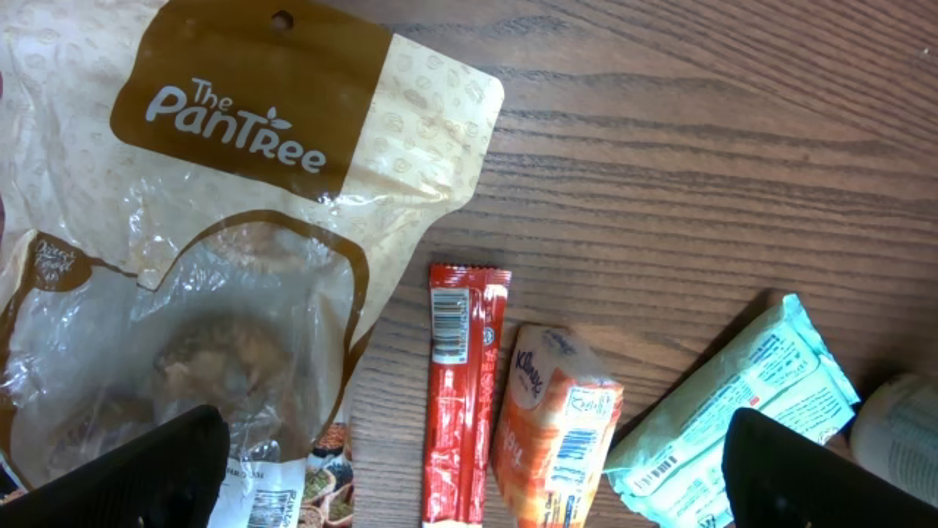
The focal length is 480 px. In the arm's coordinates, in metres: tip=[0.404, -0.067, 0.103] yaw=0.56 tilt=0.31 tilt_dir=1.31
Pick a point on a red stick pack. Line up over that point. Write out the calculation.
Red stick pack: at (466, 288)
Spot straight below the gripper: (407, 283)
Error right in the image ~ 0.023 m
Error up in the image ~ 0.000 m
Image right, in the arm's axes = (cos(yaw), sin(yaw)) = (cos(0.56), sin(0.56)) = (0.847, 0.531)
Image up, in the arm's axes = (-sin(yaw), cos(yaw)) = (-0.531, 0.847)
Move = error right * image right + error up * image up = 0.023 * (0.847, 0.531) + 0.000 * (-0.531, 0.847) = (0.019, 0.012) m
Goal = tip + move = (0.404, -0.067) + (0.019, 0.012) = (0.423, -0.055) m
Distance to move = sqrt(0.019**2 + 0.012**2) = 0.022 m
Lined up before the move (within 0.02 m)? 0.022 >= 0.02, so no
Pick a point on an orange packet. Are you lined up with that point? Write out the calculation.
Orange packet: at (562, 408)
Spot straight below the gripper: (407, 283)
Error right in the image ~ 0.049 m
Error up in the image ~ -0.034 m
Image right, in the arm's axes = (cos(yaw), sin(yaw)) = (cos(0.56), sin(0.56)) = (0.847, 0.531)
Image up, in the arm's axes = (-sin(yaw), cos(yaw)) = (-0.531, 0.847)
Move = error right * image right + error up * image up = 0.049 * (0.847, 0.531) + (-0.034) * (-0.531, 0.847) = (0.060, -0.003) m
Goal = tip + move = (0.404, -0.067) + (0.060, -0.003) = (0.464, -0.070) m
Distance to move = sqrt(0.060**2 + (-0.003)**2) = 0.060 m
Lined up (within 0.02 m)? 0.060 >= 0.02, so no
